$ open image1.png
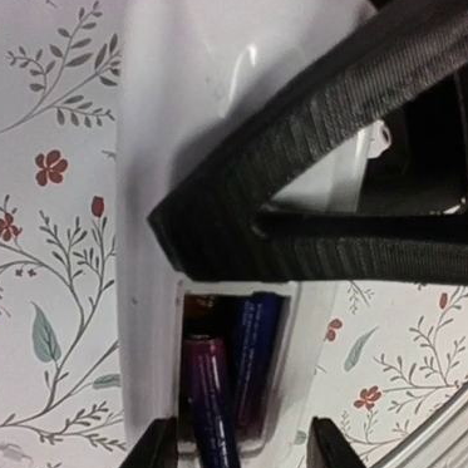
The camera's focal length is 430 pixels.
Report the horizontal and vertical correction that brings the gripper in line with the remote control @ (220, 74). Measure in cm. 0.4 cm left and 8.0 cm up
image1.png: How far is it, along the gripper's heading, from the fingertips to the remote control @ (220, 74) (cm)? 0.6 cm
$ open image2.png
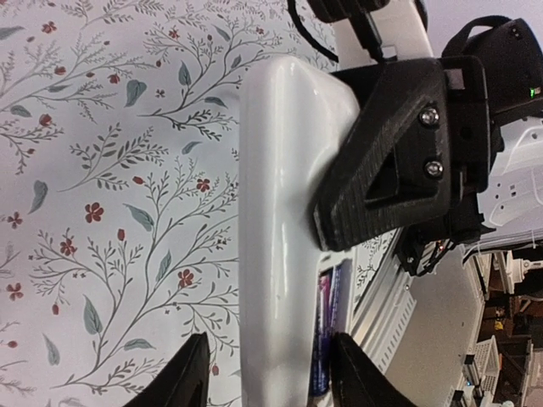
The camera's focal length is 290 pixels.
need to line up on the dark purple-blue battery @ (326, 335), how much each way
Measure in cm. 1.8 cm right and 1.1 cm up
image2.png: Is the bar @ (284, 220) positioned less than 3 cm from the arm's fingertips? no
